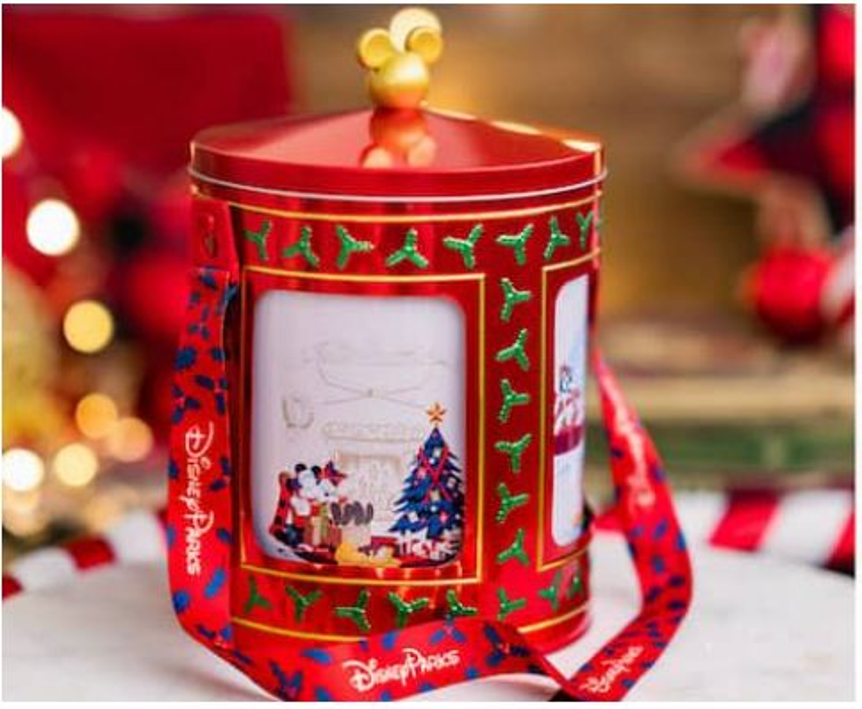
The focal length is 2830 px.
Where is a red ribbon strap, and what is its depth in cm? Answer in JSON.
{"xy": [425, 640], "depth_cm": 104.6}
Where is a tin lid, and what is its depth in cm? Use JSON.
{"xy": [395, 141], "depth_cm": 104.8}
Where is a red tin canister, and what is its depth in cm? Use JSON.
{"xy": [384, 375], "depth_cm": 103.4}
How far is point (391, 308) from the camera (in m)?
1.03
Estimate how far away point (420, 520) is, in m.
1.05
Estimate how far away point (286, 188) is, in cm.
102.8
